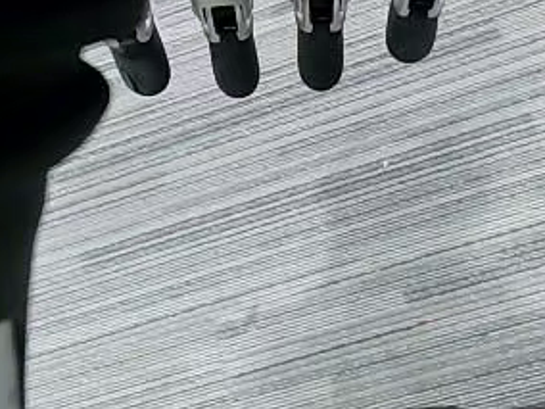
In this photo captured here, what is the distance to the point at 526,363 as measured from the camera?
544mm

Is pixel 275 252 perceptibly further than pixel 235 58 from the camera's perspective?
Yes

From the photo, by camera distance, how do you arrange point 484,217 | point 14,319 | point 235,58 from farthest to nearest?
point 484,217, point 235,58, point 14,319

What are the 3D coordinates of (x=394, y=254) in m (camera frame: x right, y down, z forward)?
(0.119, 0.049, 0.596)

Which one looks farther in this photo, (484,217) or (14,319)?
(484,217)

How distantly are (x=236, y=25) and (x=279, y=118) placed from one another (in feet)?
1.61

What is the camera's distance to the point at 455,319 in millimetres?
568

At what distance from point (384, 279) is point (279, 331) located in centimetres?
11.7

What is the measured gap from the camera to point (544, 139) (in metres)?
0.57

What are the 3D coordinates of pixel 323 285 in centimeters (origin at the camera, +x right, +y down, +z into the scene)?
(5.1, 7.9, 61.3)

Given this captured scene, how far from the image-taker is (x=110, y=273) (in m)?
0.69

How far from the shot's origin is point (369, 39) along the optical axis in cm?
64.5

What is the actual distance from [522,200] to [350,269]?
0.18 metres

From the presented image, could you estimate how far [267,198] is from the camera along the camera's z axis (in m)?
0.65

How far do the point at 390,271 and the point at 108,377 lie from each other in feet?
1.04

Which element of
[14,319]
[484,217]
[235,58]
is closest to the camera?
[14,319]

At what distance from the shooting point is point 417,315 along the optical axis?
579mm

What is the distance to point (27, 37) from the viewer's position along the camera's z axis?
0.05 meters

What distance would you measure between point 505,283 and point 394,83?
227 mm

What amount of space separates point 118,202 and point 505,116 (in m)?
0.43

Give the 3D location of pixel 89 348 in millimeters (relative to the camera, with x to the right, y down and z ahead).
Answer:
(-193, 150, 688)

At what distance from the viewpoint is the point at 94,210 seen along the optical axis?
710 millimetres

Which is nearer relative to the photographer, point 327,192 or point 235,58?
point 235,58
